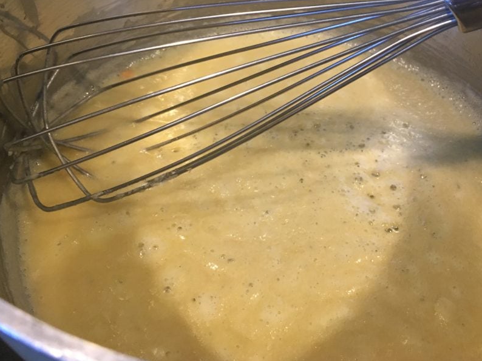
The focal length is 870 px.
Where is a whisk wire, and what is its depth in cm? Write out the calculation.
Pixel: (210, 27)
Edges: (8, 145), (447, 8)
Apparent size = √((447 − 8)² + (145 − 8)²) = 460 px
Physical size ≈ 16.9 cm
Distance = focal length × physical size / apparent size = 870 × 16.9 / 460 = 32.0 cm
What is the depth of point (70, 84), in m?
0.36
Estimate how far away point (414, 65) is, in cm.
37.7
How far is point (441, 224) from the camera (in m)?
0.32
